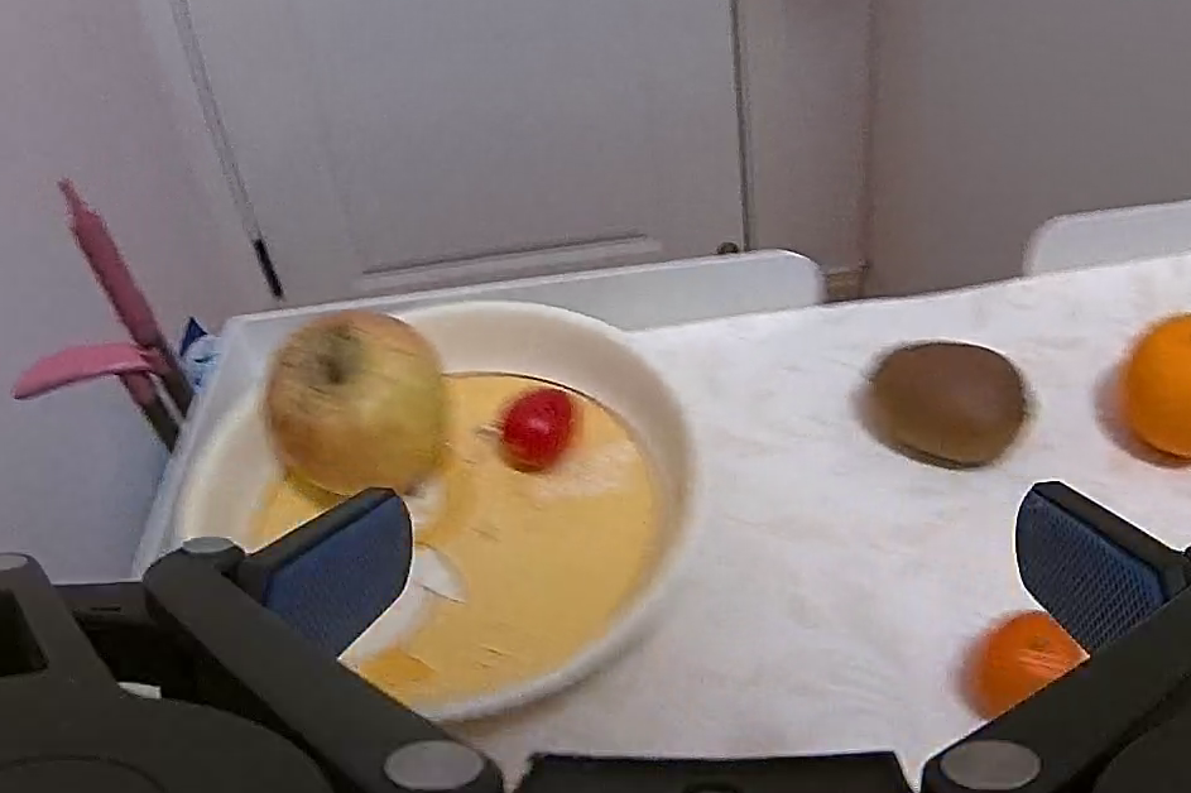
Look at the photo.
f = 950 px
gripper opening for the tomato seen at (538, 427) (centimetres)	3
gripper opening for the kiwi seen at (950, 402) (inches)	3
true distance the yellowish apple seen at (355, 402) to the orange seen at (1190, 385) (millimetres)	312
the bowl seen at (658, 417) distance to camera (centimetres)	36
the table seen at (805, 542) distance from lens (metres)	0.34
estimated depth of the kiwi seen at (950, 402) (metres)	0.35
